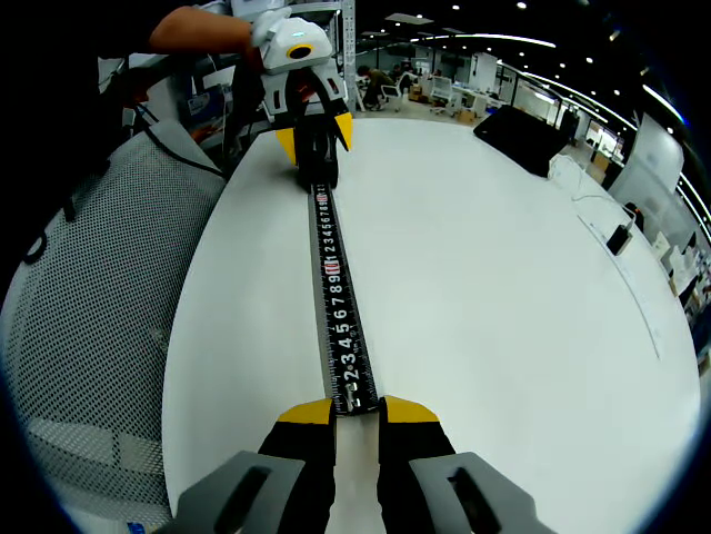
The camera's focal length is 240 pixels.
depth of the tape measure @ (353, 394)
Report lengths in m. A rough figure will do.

0.12 meters

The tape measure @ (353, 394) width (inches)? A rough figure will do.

1 inch

